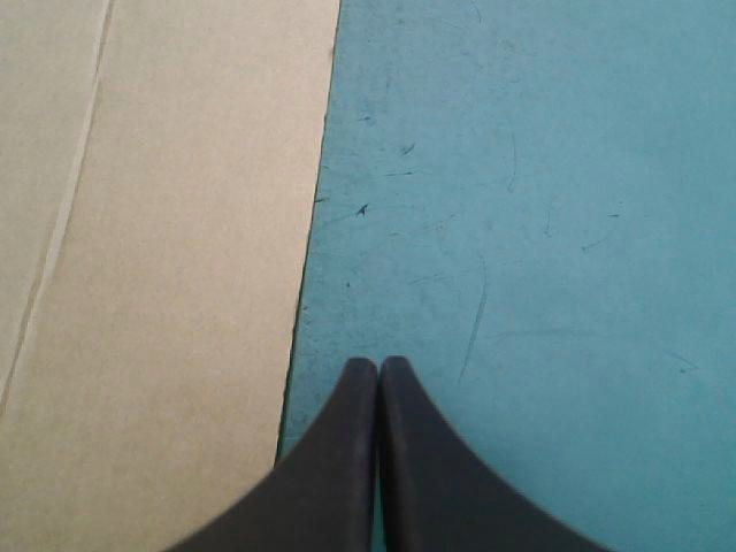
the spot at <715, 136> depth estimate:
23.8 cm
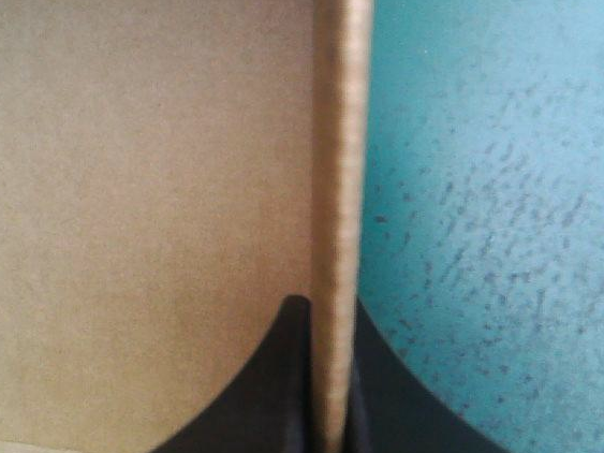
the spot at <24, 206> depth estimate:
17.4 cm
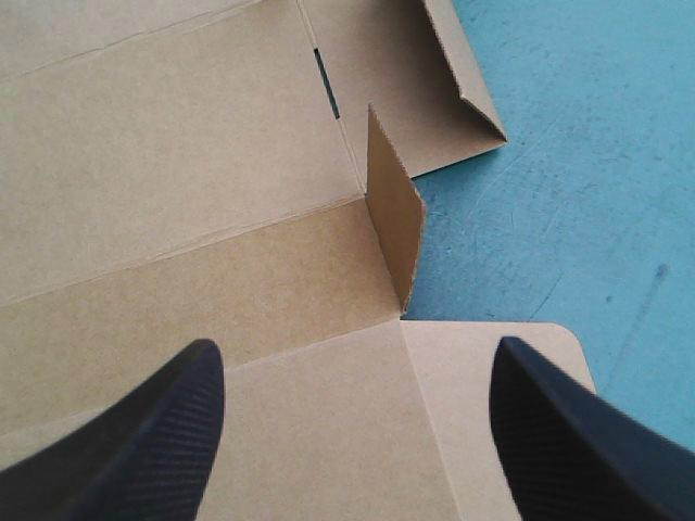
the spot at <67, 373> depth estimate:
35.9 cm
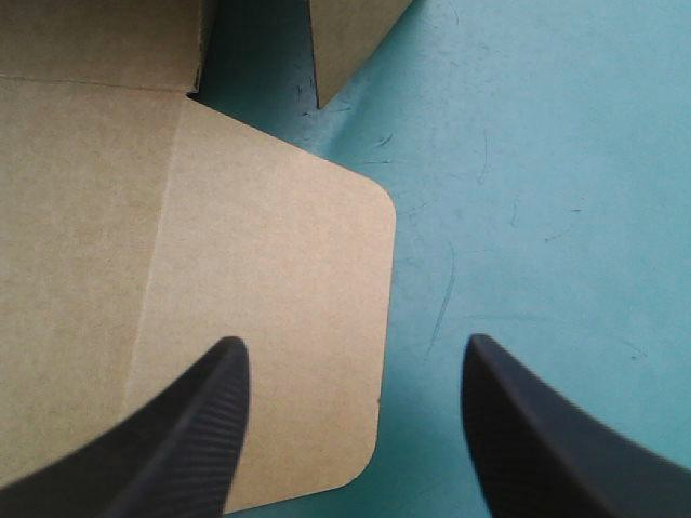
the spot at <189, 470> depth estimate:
8.5 cm
